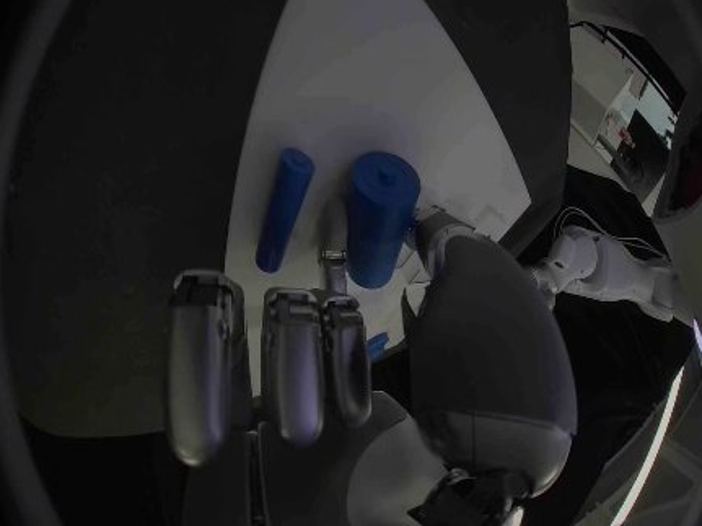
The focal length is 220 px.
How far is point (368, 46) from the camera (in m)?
0.066
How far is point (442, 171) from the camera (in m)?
0.136
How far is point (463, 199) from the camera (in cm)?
17.3
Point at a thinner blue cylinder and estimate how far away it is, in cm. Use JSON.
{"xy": [284, 210], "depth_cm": 8.3}
